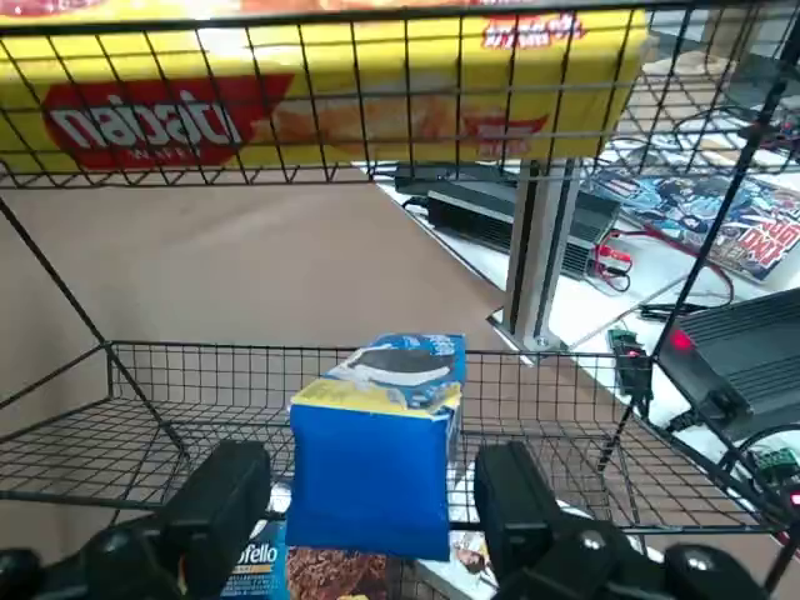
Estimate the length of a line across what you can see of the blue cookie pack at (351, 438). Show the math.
Real span ~ 5.3 cm
Endpoints: (294, 433), (448, 447)
Apparent span = sqrt((448 - 294)**2 + (447 - 433)**2) = 155 px
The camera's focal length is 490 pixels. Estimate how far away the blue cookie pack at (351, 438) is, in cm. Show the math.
Distance = focal length * real span / apparent span = 490 * 5.3 / 155 = 16.8 cm
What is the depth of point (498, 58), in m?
0.12
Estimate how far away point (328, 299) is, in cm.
62.2
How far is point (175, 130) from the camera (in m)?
0.14
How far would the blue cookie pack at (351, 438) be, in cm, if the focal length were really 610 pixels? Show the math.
Distance = focal length * real span / apparent span = 610 * 5.3 / 155 = 20.9 cm
